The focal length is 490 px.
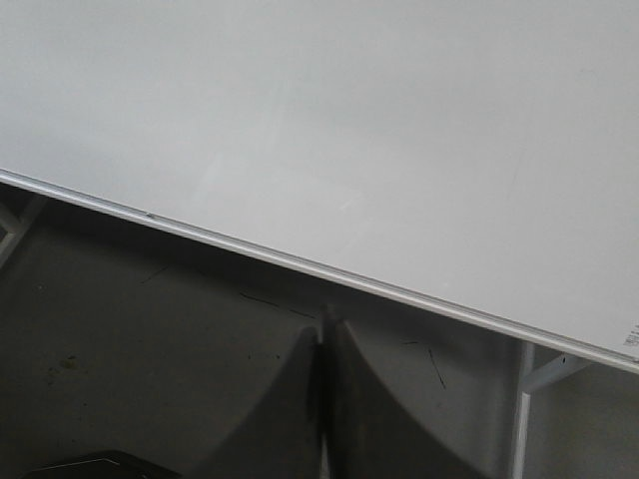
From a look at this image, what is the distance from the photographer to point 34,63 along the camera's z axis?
48.9cm

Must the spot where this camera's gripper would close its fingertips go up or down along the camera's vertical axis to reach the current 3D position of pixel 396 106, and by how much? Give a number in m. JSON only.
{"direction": "up", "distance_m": 0.136}

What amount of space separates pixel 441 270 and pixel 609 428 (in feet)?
3.006

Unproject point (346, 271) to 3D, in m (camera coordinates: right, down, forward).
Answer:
(0.032, 0.046, 0.516)

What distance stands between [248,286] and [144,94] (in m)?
0.822

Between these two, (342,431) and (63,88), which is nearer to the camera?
(342,431)

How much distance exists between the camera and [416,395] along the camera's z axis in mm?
1134

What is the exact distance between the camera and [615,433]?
43.58 inches

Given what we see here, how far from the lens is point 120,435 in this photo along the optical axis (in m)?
1.073

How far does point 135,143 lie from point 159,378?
0.785m

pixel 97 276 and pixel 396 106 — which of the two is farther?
pixel 97 276

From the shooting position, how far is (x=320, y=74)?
425 mm

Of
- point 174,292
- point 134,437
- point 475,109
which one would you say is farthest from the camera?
point 174,292

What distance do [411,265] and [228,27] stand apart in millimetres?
280

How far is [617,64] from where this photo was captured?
14.42 inches

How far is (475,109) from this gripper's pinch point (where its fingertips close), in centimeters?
34.3

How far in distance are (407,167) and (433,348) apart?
0.843 meters

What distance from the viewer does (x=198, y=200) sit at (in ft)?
1.713

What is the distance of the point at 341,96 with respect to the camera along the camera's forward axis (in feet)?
1.409

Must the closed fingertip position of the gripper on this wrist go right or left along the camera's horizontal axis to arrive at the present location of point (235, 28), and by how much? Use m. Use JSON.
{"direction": "left", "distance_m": 0.073}

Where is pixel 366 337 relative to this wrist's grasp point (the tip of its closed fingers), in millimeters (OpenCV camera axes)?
(119, 234, 1075)

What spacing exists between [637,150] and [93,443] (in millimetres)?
1123

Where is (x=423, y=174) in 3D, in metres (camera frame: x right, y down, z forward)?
(0.097, -0.049, 0.445)

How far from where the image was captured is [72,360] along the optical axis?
115.8 centimetres

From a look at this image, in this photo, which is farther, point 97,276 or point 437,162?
point 97,276

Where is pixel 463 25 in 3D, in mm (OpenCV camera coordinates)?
(113, -155, 379)

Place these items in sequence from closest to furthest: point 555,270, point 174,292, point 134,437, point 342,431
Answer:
point 342,431 → point 555,270 → point 134,437 → point 174,292
